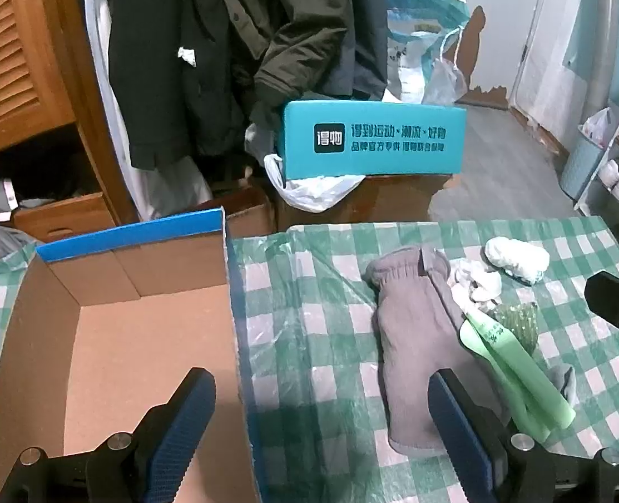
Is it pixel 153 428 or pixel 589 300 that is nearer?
pixel 153 428

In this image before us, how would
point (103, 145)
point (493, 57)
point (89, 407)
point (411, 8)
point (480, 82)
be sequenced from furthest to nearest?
point (480, 82) > point (493, 57) > point (103, 145) > point (411, 8) > point (89, 407)

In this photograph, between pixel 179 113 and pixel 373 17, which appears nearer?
pixel 373 17

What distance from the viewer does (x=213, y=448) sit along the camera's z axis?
0.855 ft

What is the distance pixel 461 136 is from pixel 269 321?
50.7cm

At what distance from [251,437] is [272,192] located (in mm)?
679

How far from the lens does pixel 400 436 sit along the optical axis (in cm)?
25.5

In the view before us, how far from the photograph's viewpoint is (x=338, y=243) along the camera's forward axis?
1.327ft

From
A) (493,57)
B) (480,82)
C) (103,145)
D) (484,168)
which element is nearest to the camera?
(103,145)

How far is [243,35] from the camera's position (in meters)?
0.51

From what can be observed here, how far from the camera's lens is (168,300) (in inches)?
14.40

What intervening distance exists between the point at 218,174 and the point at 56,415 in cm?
74.9

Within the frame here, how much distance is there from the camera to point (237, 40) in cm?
51.5

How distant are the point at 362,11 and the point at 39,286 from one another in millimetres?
585

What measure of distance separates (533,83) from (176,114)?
1807mm

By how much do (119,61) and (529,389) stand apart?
725 millimetres

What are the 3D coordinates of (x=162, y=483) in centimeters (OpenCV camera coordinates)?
(-3.7, 5.5, 6.3)

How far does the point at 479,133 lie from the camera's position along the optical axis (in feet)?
4.62

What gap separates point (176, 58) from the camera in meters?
0.48

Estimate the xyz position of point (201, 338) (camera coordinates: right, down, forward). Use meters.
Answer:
(-0.113, 0.089, 0.336)

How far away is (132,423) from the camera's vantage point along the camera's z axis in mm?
270

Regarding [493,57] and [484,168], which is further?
[493,57]

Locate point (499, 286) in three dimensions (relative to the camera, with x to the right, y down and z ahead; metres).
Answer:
(0.214, 0.036, 0.341)
